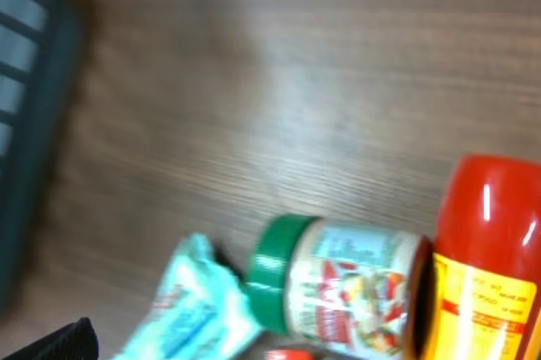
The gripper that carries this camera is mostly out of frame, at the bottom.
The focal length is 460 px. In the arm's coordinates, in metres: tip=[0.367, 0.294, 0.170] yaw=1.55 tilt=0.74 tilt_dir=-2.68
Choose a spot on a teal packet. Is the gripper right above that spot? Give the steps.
Teal packet: at (199, 327)
Where the gripper would land: (431, 307)
Gap right in the picture ~ -0.146 m
Gap up in the picture ~ -0.017 m
Picture right, in the arm's axes = (cos(yaw), sin(yaw)) = (cos(1.55), sin(1.55)) = (0.021, 1.000)
Picture up, in the arm's axes = (-sin(yaw), cos(yaw)) = (-1.000, 0.021)
Move = gap right * picture right + gap up * picture up = -0.146 * (0.021, 1.000) + (-0.017) * (-1.000, 0.021) = (0.014, -0.146) m
New position = tip + move = (0.367, 0.294) + (0.014, -0.146) = (0.381, 0.148) m
Distance to move = sqrt(0.014**2 + (-0.146)**2) = 0.147 m
Lined up (within 0.02 m)? 0.147 >= 0.02, so no
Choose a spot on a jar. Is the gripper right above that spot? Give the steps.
Jar: at (334, 270)
Where the gripper would land: (431, 307)
Gap right in the picture ~ -0.040 m
Gap up in the picture ~ 0.017 m
Picture right, in the arm's axes = (cos(yaw), sin(yaw)) = (cos(1.55), sin(1.55)) = (0.021, 1.000)
Picture up, in the arm's axes = (-sin(yaw), cos(yaw)) = (-1.000, 0.021)
Move = gap right * picture right + gap up * picture up = -0.040 * (0.021, 1.000) + 0.017 * (-1.000, 0.021) = (-0.018, -0.040) m
New position = tip + move = (0.367, 0.294) + (-0.018, -0.040) = (0.349, 0.254) m
Distance to move = sqrt((-0.018)**2 + (-0.040)**2) = 0.044 m
Lined up (within 0.02 m)? 0.044 >= 0.02, so no
